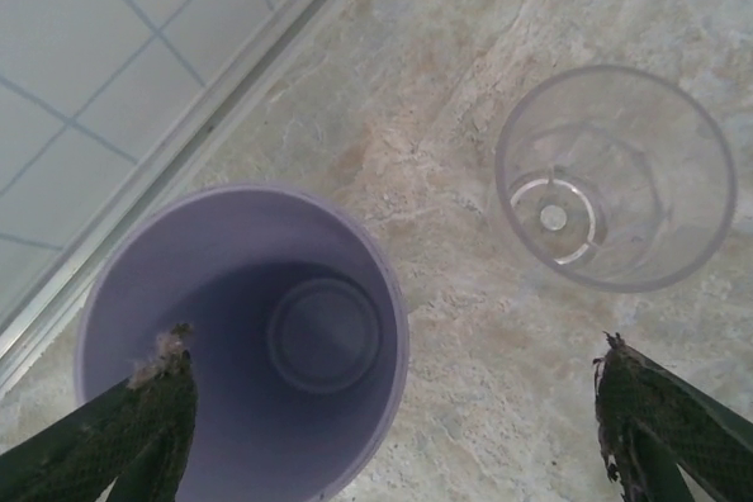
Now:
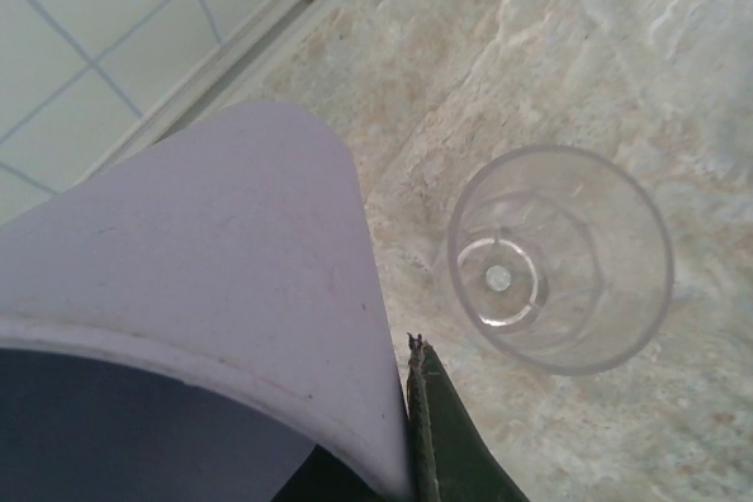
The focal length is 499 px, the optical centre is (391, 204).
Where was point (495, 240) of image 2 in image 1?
[548, 180]
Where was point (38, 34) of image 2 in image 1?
[109, 4]
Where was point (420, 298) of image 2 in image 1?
[475, 240]
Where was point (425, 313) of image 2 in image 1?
[480, 255]
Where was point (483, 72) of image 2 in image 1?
[532, 14]
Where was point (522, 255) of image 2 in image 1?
[578, 194]
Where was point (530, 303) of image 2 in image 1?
[588, 242]
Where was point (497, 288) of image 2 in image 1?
[552, 227]
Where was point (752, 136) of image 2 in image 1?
out of view
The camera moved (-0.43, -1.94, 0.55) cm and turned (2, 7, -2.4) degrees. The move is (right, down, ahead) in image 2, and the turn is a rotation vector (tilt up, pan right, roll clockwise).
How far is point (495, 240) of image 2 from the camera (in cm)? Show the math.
In image 1: (548, 180)
Lens distortion: small
Without the rotation = (548, 180) rotated by (-2, -7, 2.4) degrees = (484, 203)
Parallax in y = 203 − 240 = -37 px
Pixels from centre = 203 − 204 = -1 px
Depth = (focal length × move down − pixels from centre × move ahead) / parallax = (499 × (-1.94) − (-1) × 0.55) / (-37) = (-968.06 − (-0.55)) / (-37) = -967.51 / (-37) = 26.1 cm
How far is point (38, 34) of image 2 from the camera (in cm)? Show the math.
In image 1: (109, 4)
Lens distortion: small
Without the rotation = (109, 4) rotated by (-2, -7, 2.4) degrees = (36, -5)
Parallax in y = -5 − 34 = -39 px
Pixels from centre = -5 − 204 = -209 px
Depth = (focal length × move down − pixels from centre × move ahead) / parallax = (499 × (-1.94) − (-209) × 0.55) / (-39) = (-968.06 − (-114.95)) / (-39) = -853.11 / (-39) = 21.9 cm
